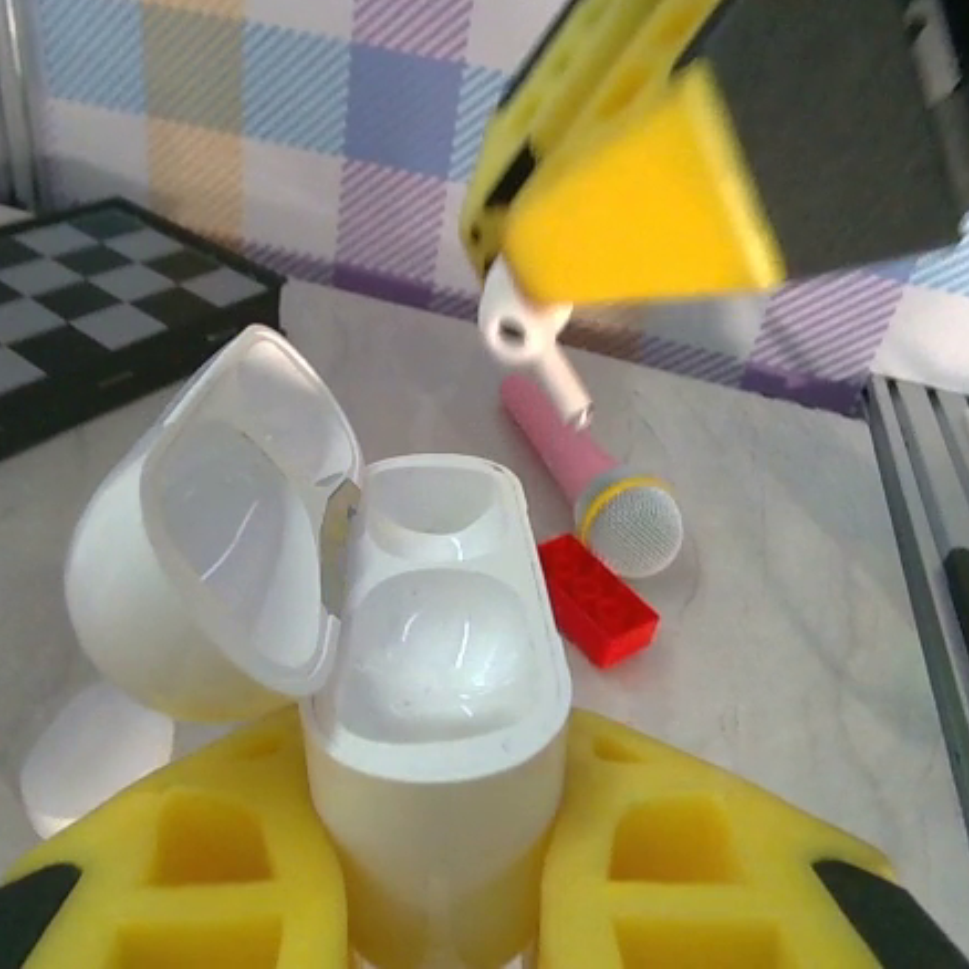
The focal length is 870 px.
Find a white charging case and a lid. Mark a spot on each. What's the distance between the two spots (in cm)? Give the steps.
White charging case: at (255, 571), depth ≈ 6.5 cm
Lid: at (251, 476), depth ≈ 7.5 cm
Gap across the image ≈ 0.7 cm
Depth gap = 7.5 − 6.5 = 1.0 cm
Total distance = √(gap across the image² + depth gap²) = √(0.7² + 1.0²) = 1.2 cm
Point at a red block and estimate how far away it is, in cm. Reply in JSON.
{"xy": [598, 613], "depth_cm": 39.1}
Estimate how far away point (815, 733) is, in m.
0.378
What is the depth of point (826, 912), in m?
0.055
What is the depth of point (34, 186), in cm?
76.9
